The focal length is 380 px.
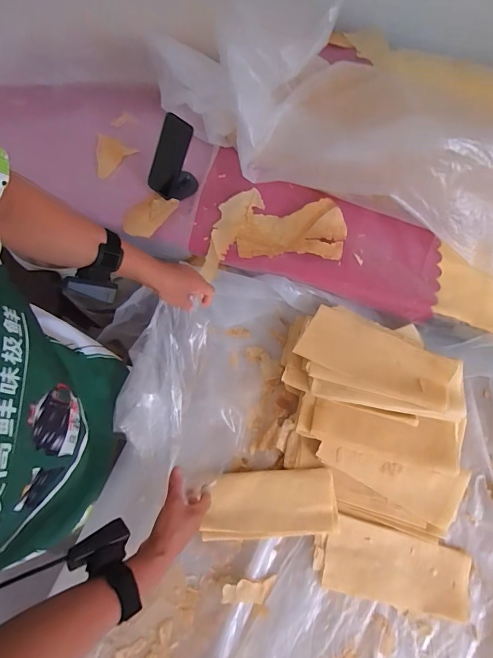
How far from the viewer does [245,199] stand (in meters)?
0.857

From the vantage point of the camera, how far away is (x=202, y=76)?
771 mm

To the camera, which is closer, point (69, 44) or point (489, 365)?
point (489, 365)

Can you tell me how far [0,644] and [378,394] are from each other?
60.7 centimetres

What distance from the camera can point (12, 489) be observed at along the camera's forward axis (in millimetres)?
293

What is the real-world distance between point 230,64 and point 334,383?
2.245 feet

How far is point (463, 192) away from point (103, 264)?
26.43 inches

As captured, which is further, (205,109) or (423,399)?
(205,109)

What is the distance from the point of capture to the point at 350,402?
2.298 ft

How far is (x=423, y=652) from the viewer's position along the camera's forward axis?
0.668m

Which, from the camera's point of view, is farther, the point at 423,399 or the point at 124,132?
the point at 124,132

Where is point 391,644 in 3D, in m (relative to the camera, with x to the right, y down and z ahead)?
(0.247, 0.538, 0.658)

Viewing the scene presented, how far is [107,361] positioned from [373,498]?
56.1cm

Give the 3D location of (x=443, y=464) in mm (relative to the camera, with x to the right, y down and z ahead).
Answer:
(353, 242, 684)

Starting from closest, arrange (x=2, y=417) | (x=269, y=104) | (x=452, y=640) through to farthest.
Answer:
(x=2, y=417) < (x=452, y=640) < (x=269, y=104)

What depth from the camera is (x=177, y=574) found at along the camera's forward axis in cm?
70.9

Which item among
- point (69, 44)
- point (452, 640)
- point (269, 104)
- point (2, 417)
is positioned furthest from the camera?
point (69, 44)

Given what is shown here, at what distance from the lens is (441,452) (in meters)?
0.691

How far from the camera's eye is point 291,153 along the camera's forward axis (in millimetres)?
836

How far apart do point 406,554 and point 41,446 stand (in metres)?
0.667

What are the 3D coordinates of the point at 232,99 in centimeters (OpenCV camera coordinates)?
(-2.8, -47.1, 76.7)

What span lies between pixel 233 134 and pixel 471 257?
0.602 m

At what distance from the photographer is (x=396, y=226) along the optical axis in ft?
2.687
